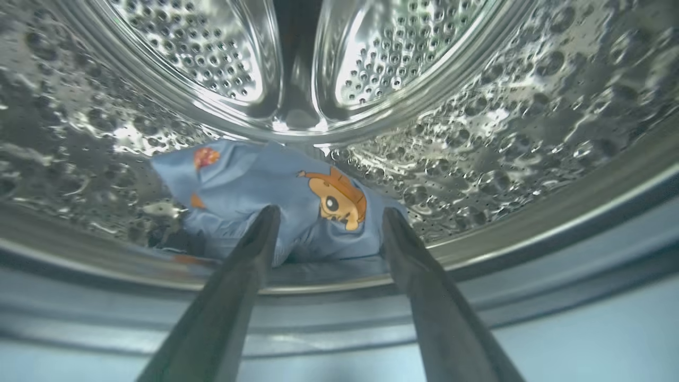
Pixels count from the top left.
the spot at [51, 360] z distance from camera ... 10.2 cm
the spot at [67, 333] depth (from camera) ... 10.8 cm
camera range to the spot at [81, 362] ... 10.7 cm
